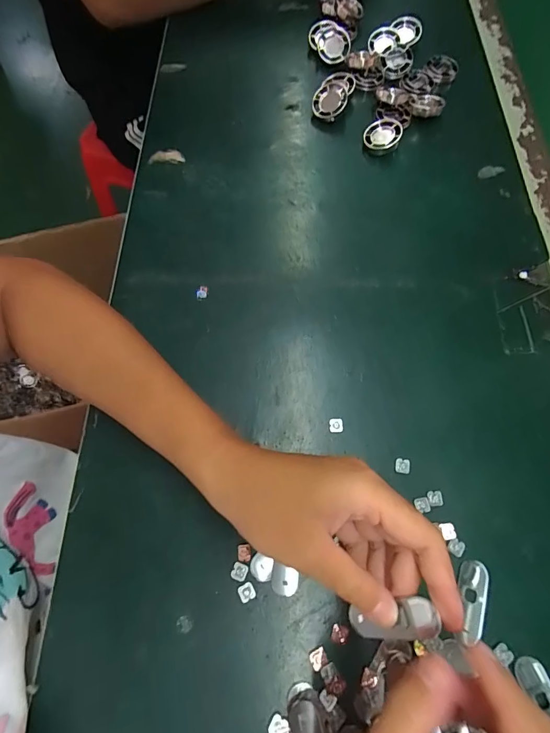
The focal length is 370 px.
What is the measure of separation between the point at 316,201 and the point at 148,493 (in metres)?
0.31

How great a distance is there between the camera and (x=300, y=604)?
24.5cm

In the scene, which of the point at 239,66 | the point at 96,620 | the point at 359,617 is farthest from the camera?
the point at 239,66

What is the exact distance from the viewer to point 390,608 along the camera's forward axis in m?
0.19

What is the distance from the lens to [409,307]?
0.32 meters

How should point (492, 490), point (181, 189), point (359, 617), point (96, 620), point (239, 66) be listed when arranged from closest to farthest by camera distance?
point (359, 617), point (96, 620), point (492, 490), point (181, 189), point (239, 66)

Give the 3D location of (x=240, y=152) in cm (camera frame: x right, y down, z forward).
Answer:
(-3.8, -23.6, 40.7)

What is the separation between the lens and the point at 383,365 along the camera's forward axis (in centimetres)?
30.7

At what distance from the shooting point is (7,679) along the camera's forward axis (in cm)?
21.5

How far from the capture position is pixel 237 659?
23.4 centimetres

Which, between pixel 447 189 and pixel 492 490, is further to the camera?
pixel 447 189

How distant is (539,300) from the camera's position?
329 mm

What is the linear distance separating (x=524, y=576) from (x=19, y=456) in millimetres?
394

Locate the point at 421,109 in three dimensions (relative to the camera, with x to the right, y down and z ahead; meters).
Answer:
(0.162, -0.285, 0.408)

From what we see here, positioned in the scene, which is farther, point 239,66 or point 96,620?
point 239,66

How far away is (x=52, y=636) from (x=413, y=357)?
1.061 feet

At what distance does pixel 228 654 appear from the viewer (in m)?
0.23

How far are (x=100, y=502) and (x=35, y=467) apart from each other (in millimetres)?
119

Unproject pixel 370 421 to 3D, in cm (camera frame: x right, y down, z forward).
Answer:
(7.5, 4.3, 28.9)

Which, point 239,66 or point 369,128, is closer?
point 369,128

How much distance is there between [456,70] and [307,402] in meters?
0.46

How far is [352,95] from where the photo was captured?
42.1 centimetres

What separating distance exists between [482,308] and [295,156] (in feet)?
0.80
